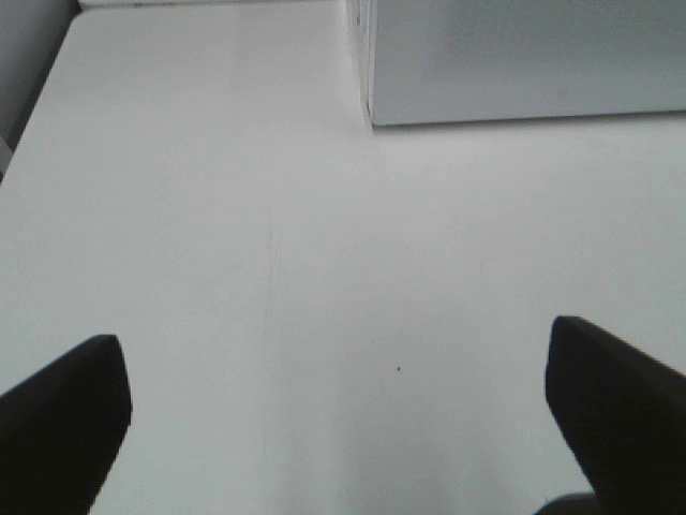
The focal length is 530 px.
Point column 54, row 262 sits 45.0 cm from the camera.
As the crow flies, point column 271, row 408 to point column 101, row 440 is 27.1 cm.
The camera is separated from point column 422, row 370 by 38.1 cm.
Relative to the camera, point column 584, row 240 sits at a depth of 44.7 cm.
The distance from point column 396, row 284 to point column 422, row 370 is 7.4 cm.
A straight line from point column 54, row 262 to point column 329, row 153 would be 26.2 cm long.
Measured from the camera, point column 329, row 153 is 52.0 cm away.
